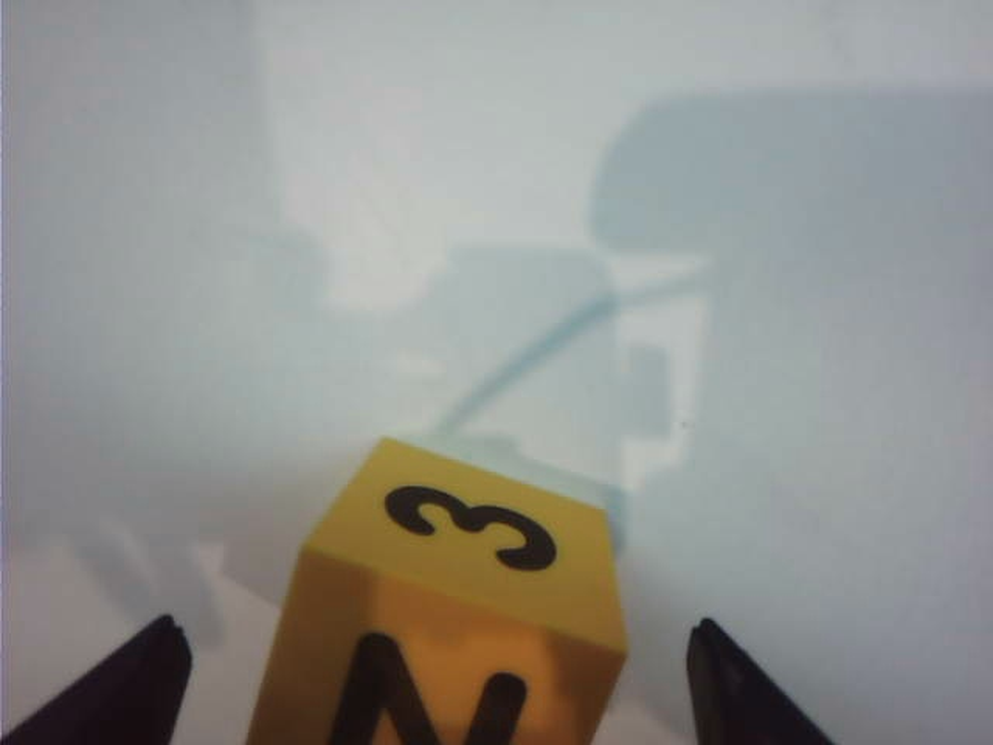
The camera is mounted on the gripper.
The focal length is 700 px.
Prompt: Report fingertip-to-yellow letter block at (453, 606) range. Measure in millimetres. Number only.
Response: 6

